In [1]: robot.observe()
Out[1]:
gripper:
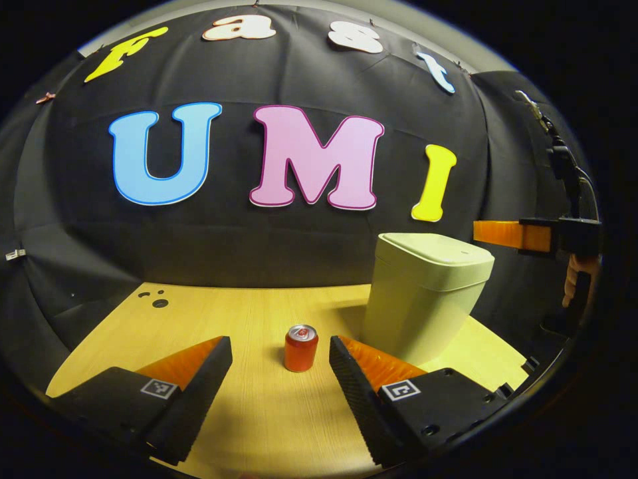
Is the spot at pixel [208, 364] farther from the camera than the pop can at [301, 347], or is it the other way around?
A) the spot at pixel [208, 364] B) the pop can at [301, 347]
B)
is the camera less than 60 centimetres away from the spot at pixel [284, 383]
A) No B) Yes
B)
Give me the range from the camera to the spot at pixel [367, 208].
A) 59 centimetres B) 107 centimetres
A)
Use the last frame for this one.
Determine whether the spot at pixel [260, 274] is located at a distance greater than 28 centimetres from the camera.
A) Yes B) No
A)
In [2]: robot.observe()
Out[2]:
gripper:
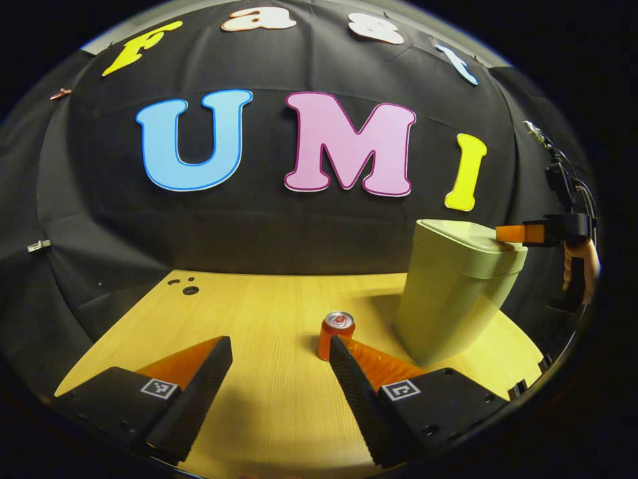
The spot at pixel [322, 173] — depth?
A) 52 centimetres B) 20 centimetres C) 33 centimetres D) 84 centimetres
A)
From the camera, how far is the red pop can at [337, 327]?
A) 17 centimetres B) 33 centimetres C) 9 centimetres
B)
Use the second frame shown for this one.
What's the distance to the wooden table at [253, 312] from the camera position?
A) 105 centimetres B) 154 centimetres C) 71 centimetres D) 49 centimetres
D)
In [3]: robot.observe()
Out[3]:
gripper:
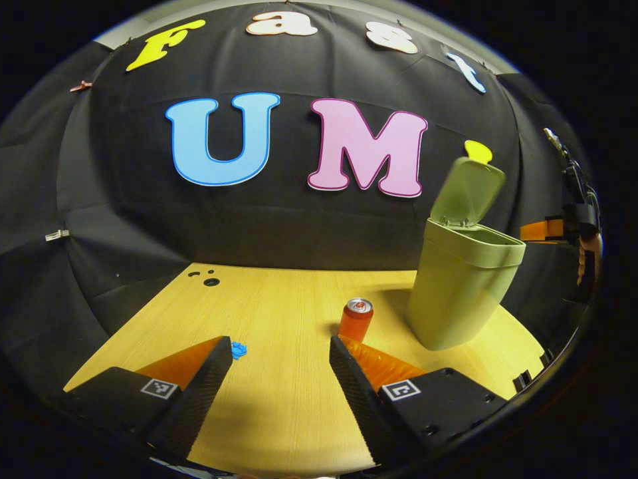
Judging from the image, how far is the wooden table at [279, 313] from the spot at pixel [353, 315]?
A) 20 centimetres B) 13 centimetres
A)
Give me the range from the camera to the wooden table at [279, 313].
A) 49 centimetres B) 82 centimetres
A)
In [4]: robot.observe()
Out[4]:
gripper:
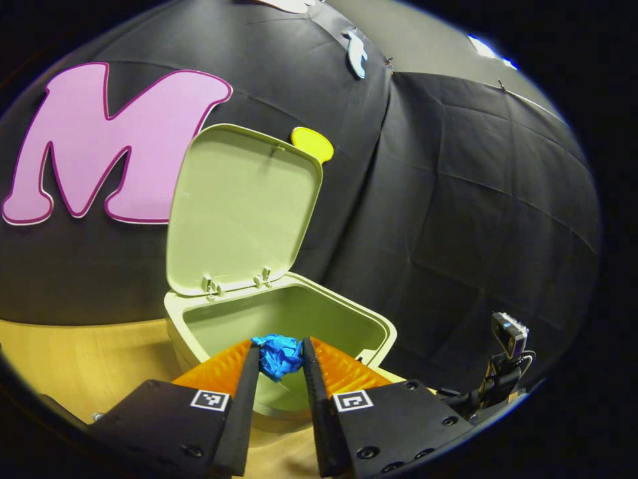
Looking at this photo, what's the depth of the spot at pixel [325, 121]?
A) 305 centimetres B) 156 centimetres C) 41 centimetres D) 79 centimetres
C)
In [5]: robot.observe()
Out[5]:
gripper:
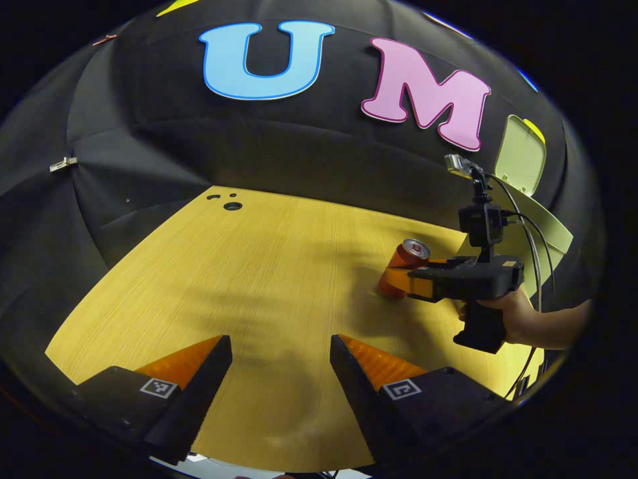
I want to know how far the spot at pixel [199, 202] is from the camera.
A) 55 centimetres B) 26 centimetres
A)
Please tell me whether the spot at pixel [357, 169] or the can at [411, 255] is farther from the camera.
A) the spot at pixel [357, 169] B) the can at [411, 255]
A)
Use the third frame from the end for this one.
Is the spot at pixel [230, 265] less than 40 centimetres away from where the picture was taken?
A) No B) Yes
A)
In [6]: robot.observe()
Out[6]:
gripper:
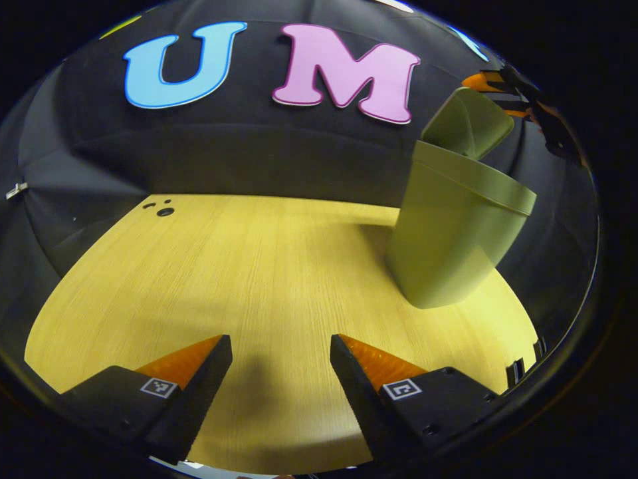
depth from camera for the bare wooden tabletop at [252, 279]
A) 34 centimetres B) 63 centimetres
A)
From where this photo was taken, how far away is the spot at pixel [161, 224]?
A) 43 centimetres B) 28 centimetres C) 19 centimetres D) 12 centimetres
A)
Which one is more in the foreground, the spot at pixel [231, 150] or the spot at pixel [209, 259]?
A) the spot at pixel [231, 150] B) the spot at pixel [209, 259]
B)
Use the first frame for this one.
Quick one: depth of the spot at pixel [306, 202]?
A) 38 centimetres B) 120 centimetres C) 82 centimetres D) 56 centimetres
D)
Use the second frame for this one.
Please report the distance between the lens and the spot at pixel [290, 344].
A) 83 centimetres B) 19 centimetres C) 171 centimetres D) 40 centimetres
D)
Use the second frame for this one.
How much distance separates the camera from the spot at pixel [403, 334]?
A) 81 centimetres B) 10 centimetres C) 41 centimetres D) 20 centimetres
C)
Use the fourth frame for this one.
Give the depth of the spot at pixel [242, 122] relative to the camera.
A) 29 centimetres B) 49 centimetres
A)
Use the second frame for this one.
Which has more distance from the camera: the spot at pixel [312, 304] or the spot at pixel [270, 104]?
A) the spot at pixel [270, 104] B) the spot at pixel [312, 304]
B)
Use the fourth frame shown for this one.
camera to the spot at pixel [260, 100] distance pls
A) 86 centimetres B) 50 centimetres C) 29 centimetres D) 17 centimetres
C)
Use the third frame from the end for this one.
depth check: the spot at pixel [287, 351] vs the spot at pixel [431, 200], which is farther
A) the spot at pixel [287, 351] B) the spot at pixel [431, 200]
B)
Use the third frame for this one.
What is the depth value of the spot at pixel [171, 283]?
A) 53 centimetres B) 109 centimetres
A)
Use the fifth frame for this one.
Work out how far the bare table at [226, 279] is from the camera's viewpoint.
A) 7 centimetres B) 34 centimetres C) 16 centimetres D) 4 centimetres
B)
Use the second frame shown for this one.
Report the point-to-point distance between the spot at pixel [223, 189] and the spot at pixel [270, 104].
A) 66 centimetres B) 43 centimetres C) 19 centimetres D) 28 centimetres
D)
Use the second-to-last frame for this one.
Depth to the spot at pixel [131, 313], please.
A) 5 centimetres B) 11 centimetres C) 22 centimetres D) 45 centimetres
C)
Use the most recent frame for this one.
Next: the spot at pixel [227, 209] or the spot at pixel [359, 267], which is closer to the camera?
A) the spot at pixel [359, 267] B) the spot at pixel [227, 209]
A)
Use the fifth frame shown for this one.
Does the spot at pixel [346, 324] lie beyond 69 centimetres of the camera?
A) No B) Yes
A)
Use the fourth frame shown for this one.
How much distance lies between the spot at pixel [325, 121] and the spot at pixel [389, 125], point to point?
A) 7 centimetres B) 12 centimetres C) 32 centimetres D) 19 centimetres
C)
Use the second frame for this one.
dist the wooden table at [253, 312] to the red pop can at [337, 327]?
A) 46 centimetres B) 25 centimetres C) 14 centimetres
B)
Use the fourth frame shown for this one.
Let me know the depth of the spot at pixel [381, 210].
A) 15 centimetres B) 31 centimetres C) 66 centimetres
C)
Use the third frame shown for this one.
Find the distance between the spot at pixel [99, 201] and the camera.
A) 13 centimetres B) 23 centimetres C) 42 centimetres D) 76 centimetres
C)
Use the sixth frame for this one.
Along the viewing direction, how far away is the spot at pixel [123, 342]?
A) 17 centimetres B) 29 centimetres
A)
